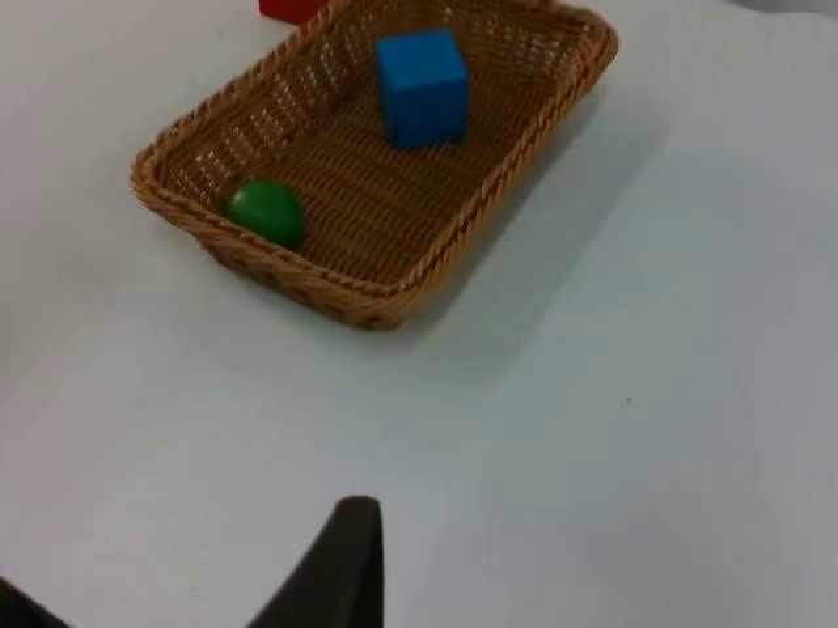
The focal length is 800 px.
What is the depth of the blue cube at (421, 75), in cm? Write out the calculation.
Physical span ≈ 7.0 cm
Edges: (416, 32), (429, 144)
Span in pixels = √((429 - 416)² + (144 - 32)²) = 113 px
Distance from the camera = focal length · physical span / span in pixels = 800 · 7.0 / 113 = 49.6 cm
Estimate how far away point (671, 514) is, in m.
0.406
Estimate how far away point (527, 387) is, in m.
0.446
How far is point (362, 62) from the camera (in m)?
0.574
